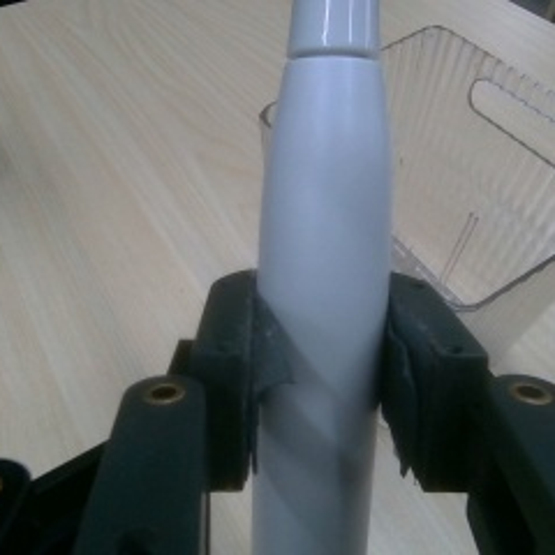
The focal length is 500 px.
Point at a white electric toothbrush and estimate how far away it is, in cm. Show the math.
Pixel: (322, 267)
Edge pixels: (257, 276), (387, 278)
Size in pixels = √((387 - 257)² + (278 - 276)²) = 130 px
Actual size ≈ 2.3 cm
Distance from the camera = focal length × actual size / size in pixels = 500 × 2.3 / 130 = 8.8 cm
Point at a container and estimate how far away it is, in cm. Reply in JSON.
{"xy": [523, 183], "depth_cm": 20.0}
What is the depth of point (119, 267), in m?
0.277
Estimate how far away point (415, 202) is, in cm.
26.0
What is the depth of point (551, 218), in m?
0.195
